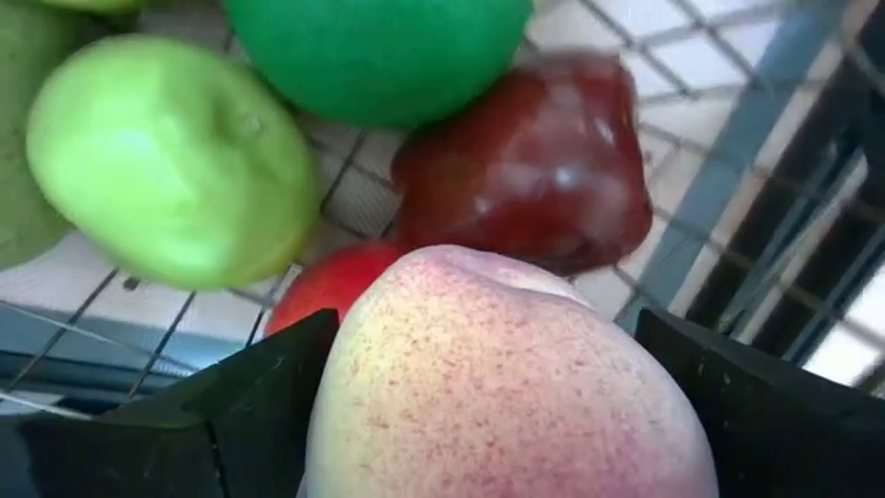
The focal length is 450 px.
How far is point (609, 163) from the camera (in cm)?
12.8
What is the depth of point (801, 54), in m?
0.199
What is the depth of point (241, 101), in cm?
12.9
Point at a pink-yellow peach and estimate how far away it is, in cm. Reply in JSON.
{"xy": [498, 374], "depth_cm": 7.0}
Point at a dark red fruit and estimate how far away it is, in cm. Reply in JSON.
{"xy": [533, 152], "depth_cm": 12.8}
